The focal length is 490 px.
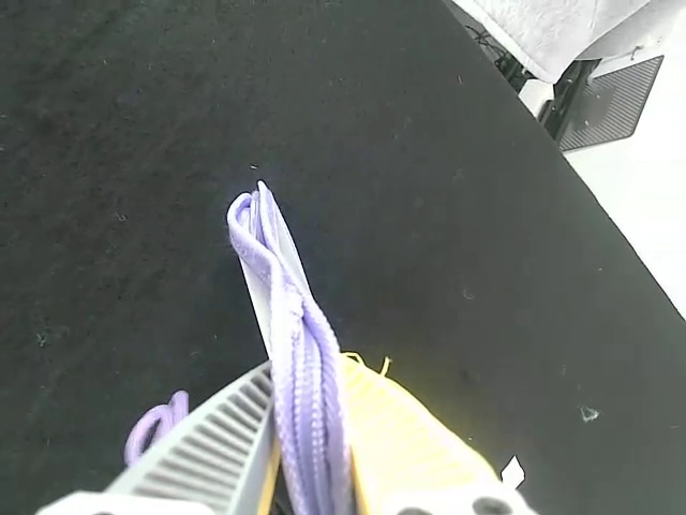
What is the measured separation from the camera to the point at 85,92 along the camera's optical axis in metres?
0.276

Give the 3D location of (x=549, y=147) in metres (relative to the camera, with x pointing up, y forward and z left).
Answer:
(0.104, 0.479, -0.213)

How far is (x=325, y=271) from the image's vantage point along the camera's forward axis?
35.0 cm

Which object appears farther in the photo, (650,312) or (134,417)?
(650,312)

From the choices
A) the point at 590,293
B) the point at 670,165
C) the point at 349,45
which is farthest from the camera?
the point at 670,165

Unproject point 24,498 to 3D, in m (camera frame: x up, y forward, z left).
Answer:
(-0.128, 0.253, 0.161)

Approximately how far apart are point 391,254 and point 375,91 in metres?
0.127

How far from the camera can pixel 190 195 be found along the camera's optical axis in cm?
30.3

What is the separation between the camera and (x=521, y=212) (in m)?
0.457

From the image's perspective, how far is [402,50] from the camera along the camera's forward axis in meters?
0.392

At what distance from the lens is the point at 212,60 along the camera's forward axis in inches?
12.33

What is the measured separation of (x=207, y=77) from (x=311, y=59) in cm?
8.0

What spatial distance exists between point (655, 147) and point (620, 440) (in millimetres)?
642

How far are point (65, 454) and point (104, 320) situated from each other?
0.074 metres

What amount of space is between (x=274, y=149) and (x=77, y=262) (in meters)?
0.141

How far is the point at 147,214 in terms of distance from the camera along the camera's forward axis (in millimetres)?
290

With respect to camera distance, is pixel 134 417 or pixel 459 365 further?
pixel 459 365

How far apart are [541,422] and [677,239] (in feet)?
1.801

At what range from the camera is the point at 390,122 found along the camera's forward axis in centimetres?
38.3

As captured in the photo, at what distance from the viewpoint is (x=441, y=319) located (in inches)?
15.91

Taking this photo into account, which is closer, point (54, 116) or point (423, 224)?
point (54, 116)

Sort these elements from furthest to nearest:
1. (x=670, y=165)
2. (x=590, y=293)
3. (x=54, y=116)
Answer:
(x=670, y=165) → (x=590, y=293) → (x=54, y=116)

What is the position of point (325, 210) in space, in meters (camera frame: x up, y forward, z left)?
(0.031, 0.352, 0.004)
